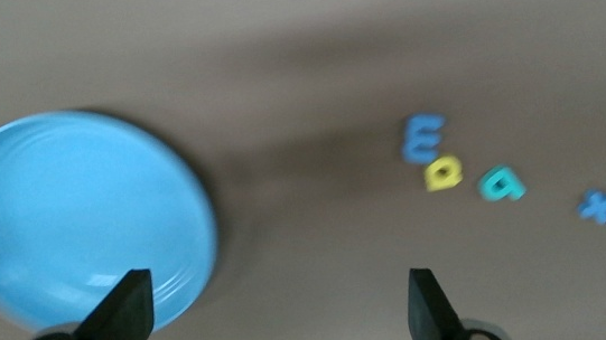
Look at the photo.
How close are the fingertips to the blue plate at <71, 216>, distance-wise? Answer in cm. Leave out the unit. 25.3
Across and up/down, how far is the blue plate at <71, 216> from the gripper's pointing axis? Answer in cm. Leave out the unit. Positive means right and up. [-17.9, -3.4]
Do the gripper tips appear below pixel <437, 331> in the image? no
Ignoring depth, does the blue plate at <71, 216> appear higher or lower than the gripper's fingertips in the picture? higher
